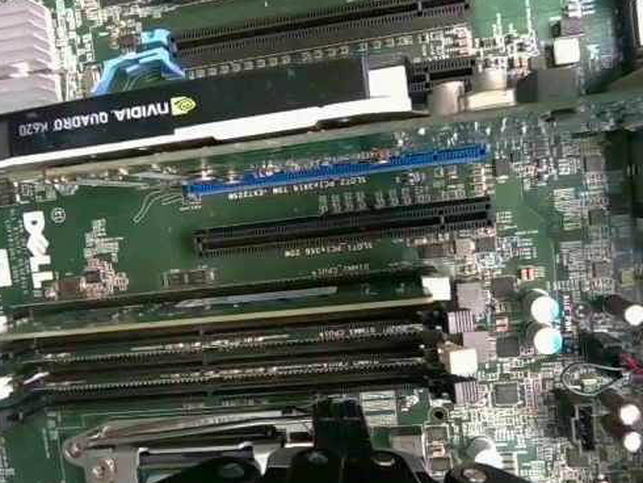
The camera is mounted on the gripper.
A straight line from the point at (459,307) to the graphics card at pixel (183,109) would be 10.0 cm long.
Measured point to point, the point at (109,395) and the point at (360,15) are 15.0 cm apart.
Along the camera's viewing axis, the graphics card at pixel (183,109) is 9.8 cm out.
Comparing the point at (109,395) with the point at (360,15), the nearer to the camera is the point at (360,15).
